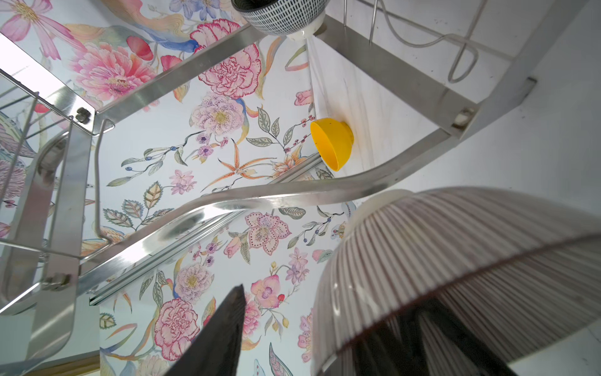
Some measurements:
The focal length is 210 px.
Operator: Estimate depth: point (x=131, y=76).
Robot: The camera is 36.9 centimetres from point (x=131, y=76).
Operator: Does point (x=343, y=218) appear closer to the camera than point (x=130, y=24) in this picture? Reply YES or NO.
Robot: NO.
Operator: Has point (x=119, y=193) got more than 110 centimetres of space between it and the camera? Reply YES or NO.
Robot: NO.
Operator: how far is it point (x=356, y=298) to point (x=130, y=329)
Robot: That's roughly 95.2 centimetres.
